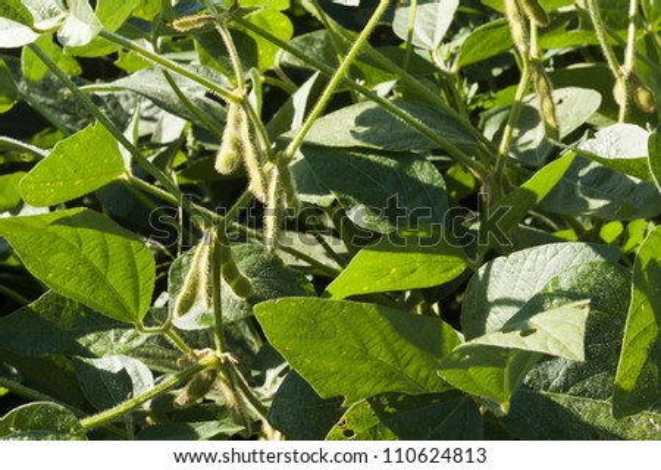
Figure out the length of the fuzzy soybean pod at 273,209. Use centimeters. Return JSON.
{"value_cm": 4}
Estimate the distance between the camera and the green stem at 381,102. Use centimeters. Return JSON.
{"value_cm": 96}
Quick one: depth of the fuzzy soybean pod at 273,209? Use centimeters. Return JSON.
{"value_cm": 90}
Roughly how far is the broad green leaf at 357,345 from the green stem at 381,102 in the actual scene? Use centimeters. Return JSON.
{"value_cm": 16}
